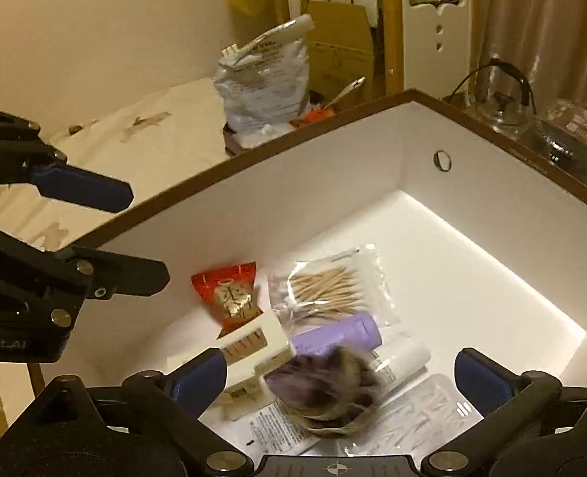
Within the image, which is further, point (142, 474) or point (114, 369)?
point (114, 369)

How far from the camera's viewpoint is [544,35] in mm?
1012

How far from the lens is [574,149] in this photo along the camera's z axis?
0.985 feet

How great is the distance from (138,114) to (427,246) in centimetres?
126.5

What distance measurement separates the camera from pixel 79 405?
69 mm

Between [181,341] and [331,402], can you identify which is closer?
[331,402]

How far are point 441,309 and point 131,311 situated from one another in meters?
0.242

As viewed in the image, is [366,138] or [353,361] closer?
[353,361]

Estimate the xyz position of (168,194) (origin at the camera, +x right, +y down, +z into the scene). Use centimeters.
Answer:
(-7.9, -2.8, 22.9)

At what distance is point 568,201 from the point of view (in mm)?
224

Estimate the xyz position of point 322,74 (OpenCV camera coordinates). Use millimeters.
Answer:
(76, -483, 1042)

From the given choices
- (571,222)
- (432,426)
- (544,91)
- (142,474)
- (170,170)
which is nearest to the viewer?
(142,474)

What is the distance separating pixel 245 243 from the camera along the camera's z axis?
0.298 metres

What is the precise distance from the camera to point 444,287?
0.302 meters

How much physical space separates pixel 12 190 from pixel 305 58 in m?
1.044

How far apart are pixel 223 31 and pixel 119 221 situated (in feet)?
4.585

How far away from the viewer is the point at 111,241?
0.219m

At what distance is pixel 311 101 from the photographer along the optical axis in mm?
1067

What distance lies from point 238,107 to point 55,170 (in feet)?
2.835

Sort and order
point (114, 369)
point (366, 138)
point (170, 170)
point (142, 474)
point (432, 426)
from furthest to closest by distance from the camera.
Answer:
point (170, 170), point (366, 138), point (114, 369), point (432, 426), point (142, 474)

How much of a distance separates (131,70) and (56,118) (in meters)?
0.336

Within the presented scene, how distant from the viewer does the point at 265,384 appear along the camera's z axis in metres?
0.234

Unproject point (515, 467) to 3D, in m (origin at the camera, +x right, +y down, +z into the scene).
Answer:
(0.036, 0.038, 0.046)
